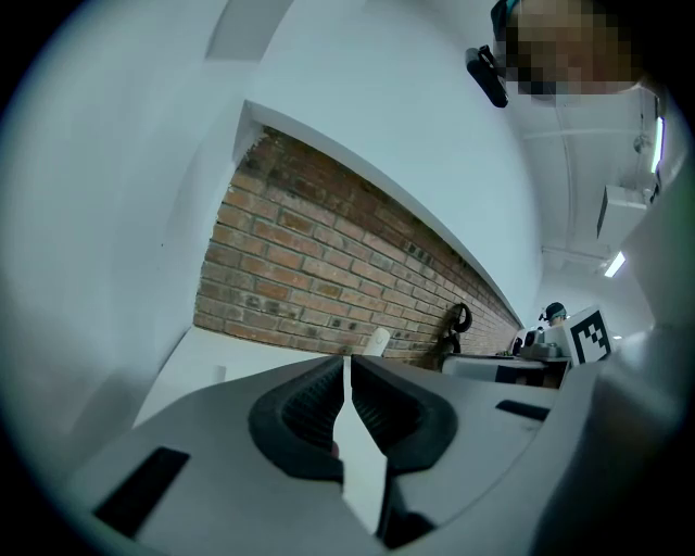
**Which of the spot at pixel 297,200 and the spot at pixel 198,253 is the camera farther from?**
The spot at pixel 297,200

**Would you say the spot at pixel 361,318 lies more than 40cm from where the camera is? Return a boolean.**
True

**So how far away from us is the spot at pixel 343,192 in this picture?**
Approx. 57.3cm

